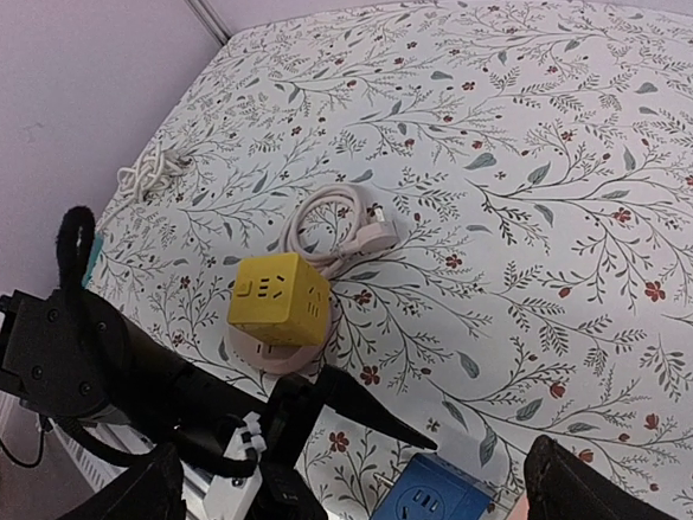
What's the distance from my viewpoint to the yellow cube at (278, 302)? Roughly is fine. -> Roughly 297 millimeters.
Along the optical axis, what's the offset from the surface at (647, 287) to the surface at (400, 63)? Roughly is fine. -> Roughly 251 millimeters.
At what distance from the camera does the surface at (630, 326) appear? Roughly is fine. -> Roughly 259 millimeters.
